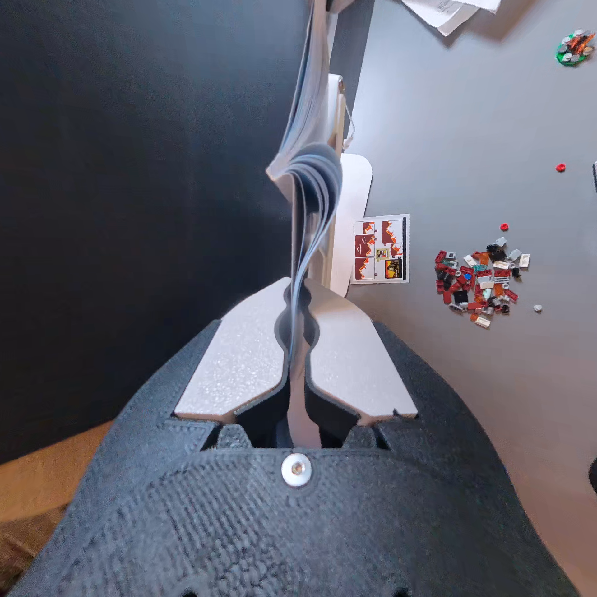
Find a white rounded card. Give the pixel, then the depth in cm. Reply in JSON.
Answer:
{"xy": [355, 200], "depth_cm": 37.2}

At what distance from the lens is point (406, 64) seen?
340mm

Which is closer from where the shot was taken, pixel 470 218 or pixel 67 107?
pixel 67 107

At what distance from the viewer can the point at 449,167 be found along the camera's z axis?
0.339 m

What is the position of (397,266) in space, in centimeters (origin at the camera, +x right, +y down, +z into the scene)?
(14.5, -4.6, 36.9)

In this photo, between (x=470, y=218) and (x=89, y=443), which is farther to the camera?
(x=470, y=218)

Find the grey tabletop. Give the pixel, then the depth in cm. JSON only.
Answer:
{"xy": [452, 145], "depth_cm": 33.6}

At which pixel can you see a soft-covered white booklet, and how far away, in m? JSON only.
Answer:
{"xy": [310, 122], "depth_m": 0.097}

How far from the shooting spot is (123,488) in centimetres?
5.0

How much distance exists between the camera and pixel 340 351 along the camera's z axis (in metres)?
0.083

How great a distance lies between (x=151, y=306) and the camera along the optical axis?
115mm

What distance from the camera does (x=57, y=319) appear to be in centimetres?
8.6

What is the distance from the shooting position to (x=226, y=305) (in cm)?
15.5

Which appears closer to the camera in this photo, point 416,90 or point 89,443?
point 89,443

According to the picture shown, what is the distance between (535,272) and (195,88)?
41.6 centimetres

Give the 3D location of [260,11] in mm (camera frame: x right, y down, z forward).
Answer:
(-22, -171, 149)

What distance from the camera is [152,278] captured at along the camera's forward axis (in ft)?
0.373

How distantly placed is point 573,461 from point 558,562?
0.495 feet

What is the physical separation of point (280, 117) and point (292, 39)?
0.193 ft

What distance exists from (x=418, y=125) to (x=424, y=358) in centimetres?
32.8
